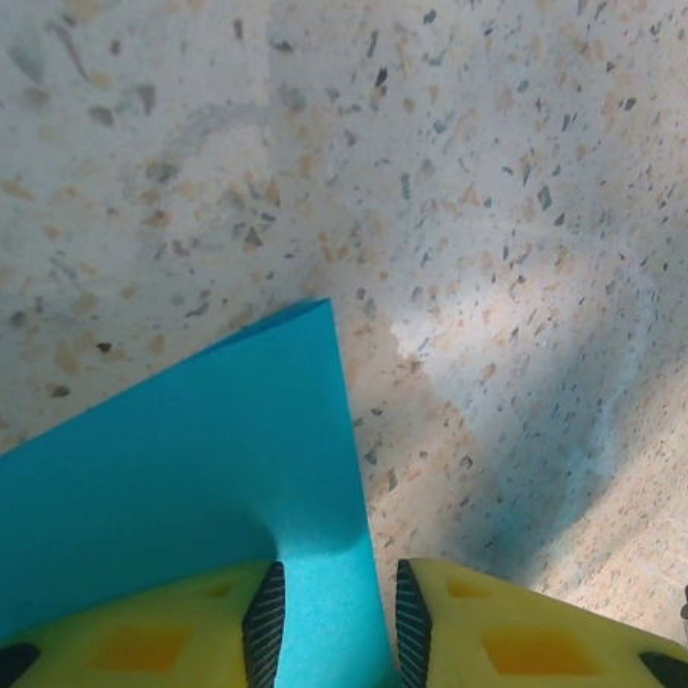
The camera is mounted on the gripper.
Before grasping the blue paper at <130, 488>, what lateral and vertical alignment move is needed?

Approximately 2.4cm to the left and 2.9cm up.

